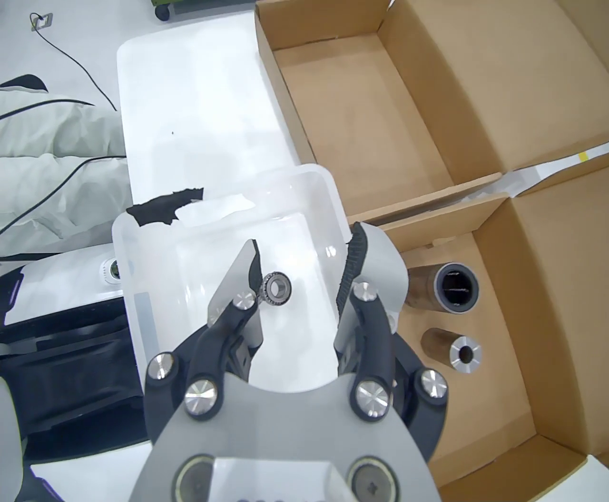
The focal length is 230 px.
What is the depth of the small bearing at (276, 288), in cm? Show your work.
Physical span ≈ 3.7 cm
Edges: (272, 305), (280, 272)
Span in the image = √((280 − 272)² + (305 − 272)²) = 34 px
Distance = focal length × physical span / span in the image = 230 × 3.7 / 34 = 25.0 cm
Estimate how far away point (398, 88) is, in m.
0.34
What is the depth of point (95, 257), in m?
0.50
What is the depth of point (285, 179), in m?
0.21
